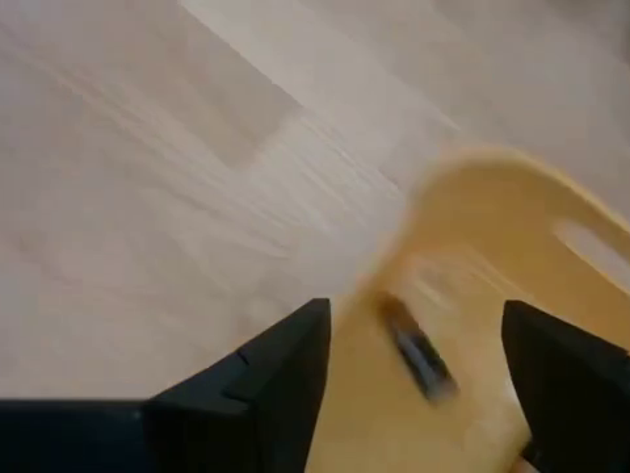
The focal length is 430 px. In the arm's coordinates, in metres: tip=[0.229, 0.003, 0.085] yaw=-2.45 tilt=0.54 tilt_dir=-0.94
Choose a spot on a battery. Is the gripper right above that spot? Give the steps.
Battery: at (416, 355)
Going straight down, the gripper lands at: (395, 312)
Error right in the picture ≈ 0.010 m
Error up in the picture ≈ -0.020 m
Picture right, in the arm's axes = (cos(yaw), sin(yaw)) = (cos(-2.45), sin(-2.45)) = (-0.770, -0.638)
Picture up, in the arm's axes = (-sin(yaw), cos(yaw)) = (0.638, -0.770)
Move = error right × picture right + error up × picture up = 0.010 × (-0.770, -0.638) + (-0.020) × (0.638, -0.770) = (-0.020, 0.009) m
Goal = tip + move = (0.229, 0.003) + (-0.020, 0.009) = (0.209, 0.012) m
Length of the move = √((-0.020)² + 0.009²) = 0.022 m
Lined up (within 0.02 m)? 0.022 ≥ 0.02, so no
